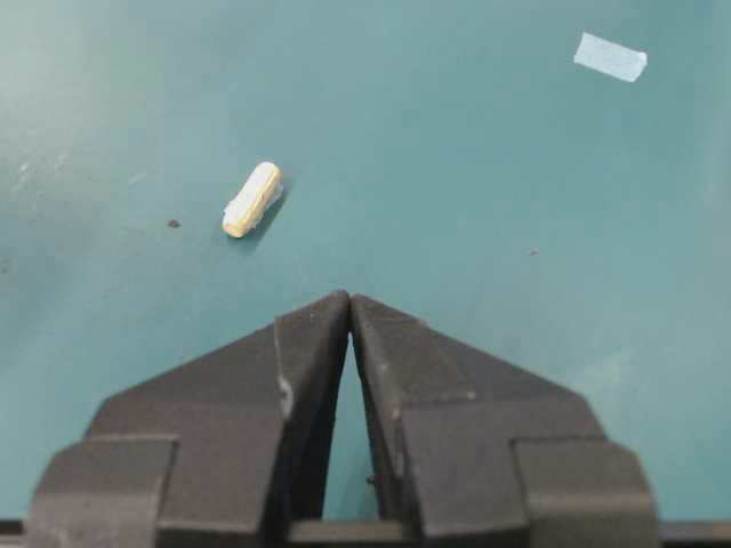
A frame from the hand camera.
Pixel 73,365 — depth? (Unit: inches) About 7.0 inches.
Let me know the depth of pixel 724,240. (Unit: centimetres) About 23.6 centimetres.
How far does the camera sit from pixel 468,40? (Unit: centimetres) About 26.4 centimetres.
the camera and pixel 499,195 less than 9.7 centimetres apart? No.
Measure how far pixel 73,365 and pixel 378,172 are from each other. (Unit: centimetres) About 10.2 centimetres.
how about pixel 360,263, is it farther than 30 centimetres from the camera No.
